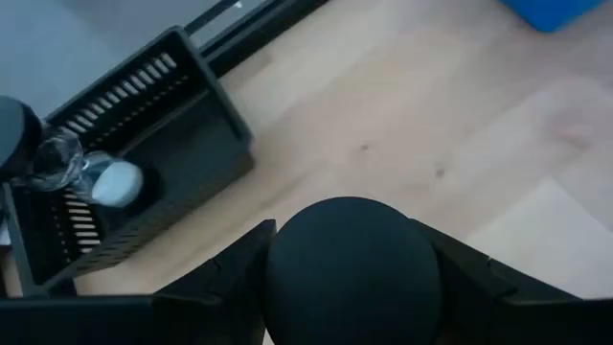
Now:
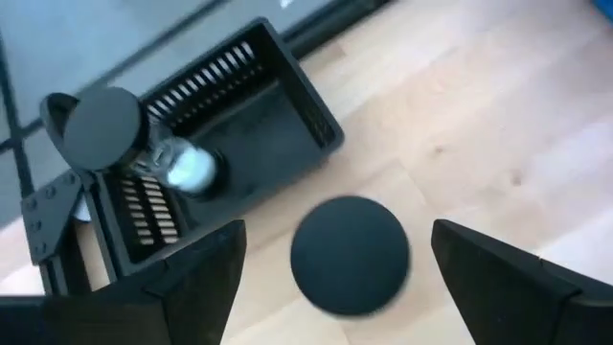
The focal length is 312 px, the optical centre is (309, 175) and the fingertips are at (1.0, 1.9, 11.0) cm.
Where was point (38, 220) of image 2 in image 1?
out of view
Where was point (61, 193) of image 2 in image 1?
out of view
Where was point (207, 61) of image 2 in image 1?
[124, 73]
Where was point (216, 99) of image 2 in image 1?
[143, 111]
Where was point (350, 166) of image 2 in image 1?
[278, 169]
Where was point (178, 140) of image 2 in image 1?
[96, 153]
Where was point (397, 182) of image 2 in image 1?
[324, 181]
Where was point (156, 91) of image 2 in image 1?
[70, 105]
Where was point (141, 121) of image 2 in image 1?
[25, 127]
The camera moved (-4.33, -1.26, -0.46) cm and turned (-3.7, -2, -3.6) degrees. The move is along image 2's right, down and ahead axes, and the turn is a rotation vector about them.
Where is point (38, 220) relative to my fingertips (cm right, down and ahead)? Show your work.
Same point in image 1: out of view, so can't triangulate
Depth by eye: about 24.8 cm
Right of the camera: about -21.8 cm
Down from the camera: about 3.6 cm
From the fingertips = (right, down, depth) - fingertips = (-21.8, 3.6, 24.8) - (1.0, 1.9, 11.0) = (-22.8, 1.7, 13.8) cm
Between the fingers? no
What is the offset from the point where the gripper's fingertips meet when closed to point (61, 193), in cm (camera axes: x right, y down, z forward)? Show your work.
Same point in image 1: out of view, so can't triangulate
Depth by eye: about 25.1 cm
Right of the camera: about -20.2 cm
Down from the camera: about 1.4 cm
From the fingertips = (right, down, depth) - fingertips = (-20.2, 1.4, 25.1) - (1.0, 1.9, 11.0) = (-21.2, -0.5, 14.1) cm
Between the fingers? no
